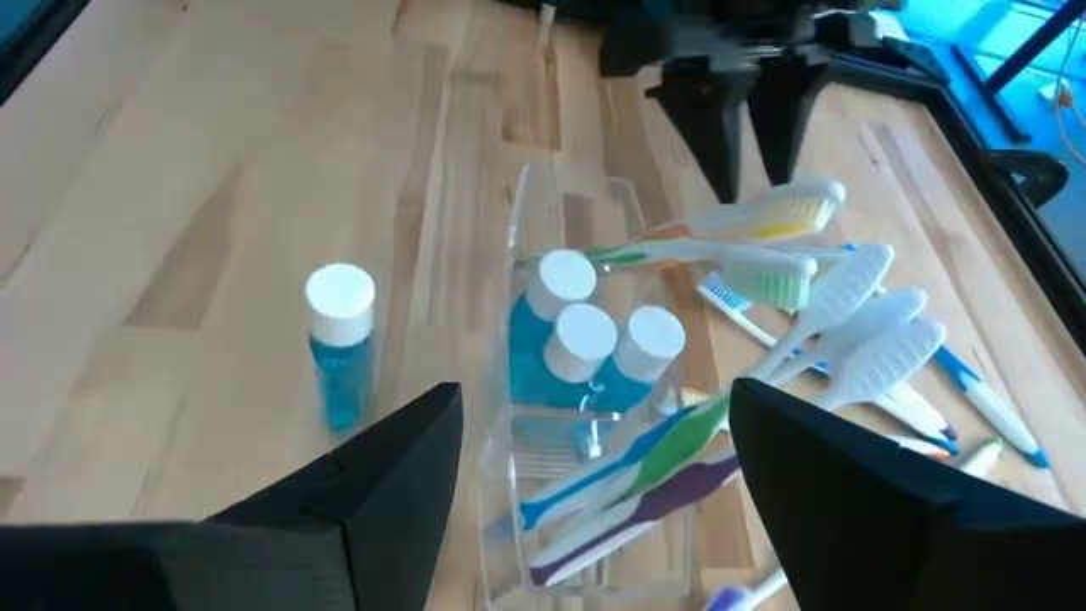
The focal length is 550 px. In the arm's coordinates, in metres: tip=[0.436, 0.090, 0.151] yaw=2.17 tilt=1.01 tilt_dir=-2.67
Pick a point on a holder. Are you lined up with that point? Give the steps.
Holder: pixel (593, 399)
Going straight down, the gripper lands at: (506, 563)
Gap right in the image ≈ 0.020 m
Gap up in the image ≈ 0.041 m
Image right, in the arm's axes = (cos(yaw), sin(yaw)) = (cos(2.17), sin(2.17)) = (-0.564, 0.826)
Image up, in the arm's axes = (-sin(yaw), cos(yaw)) = (-0.826, -0.564)
Move = gap right · image right + gap up · image up = 0.020 · (-0.564, 0.826) + 0.041 · (-0.826, -0.564) = (-0.045, -0.007) m
Goal = tip + move = (0.436, 0.090) + (-0.045, -0.007) = (0.391, 0.083) m
Length of the move = √((-0.045)² + (-0.007)²) = 0.046 m
Lined up (within 0.02 m)? 0.046 ≥ 0.02, so no
